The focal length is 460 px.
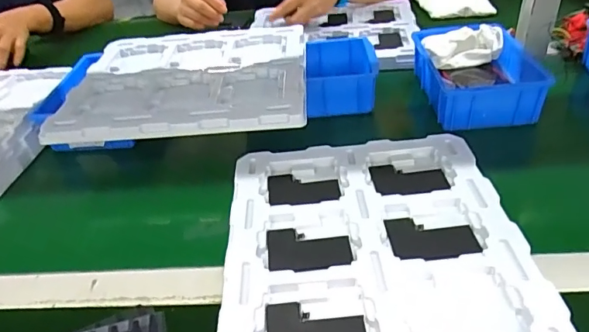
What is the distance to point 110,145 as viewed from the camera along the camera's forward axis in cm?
62.9

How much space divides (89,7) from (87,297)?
0.809 meters

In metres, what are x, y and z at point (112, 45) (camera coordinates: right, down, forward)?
(-0.284, -0.188, 0.723)

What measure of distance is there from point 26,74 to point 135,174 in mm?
285

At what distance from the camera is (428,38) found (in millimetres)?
685

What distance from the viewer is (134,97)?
0.602 m

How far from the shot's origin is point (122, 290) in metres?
0.433

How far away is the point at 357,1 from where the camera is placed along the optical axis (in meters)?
0.949

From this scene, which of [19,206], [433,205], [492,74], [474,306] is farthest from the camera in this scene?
[492,74]

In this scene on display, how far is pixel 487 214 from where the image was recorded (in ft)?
1.471

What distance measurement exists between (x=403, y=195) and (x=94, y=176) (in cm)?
42.7

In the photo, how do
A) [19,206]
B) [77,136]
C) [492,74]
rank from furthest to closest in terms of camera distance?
[492,74] > [19,206] > [77,136]

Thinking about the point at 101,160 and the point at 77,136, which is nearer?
the point at 77,136

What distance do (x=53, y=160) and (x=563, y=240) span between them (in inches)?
30.05

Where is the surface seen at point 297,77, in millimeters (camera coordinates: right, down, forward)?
(4, -112, 589)

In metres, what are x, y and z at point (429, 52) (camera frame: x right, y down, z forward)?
(0.192, -0.162, 0.657)

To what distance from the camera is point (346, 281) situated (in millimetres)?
405

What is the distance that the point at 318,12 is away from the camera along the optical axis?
0.841 metres

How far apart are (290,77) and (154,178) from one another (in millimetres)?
266

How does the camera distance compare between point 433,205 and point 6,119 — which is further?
point 6,119

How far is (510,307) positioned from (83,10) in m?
1.009

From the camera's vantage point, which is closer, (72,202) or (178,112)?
(178,112)

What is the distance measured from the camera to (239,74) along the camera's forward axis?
62.8 cm
